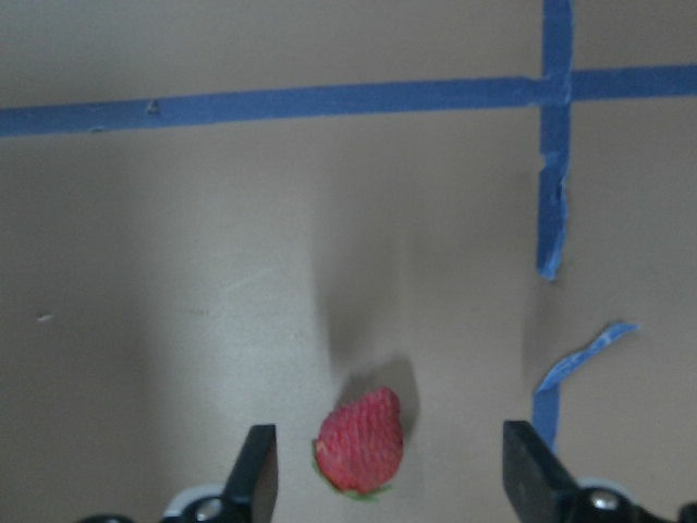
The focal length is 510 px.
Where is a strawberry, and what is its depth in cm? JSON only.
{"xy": [359, 447], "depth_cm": 16.0}
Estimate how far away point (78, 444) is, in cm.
19.8
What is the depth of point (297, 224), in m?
0.180
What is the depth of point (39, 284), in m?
0.190
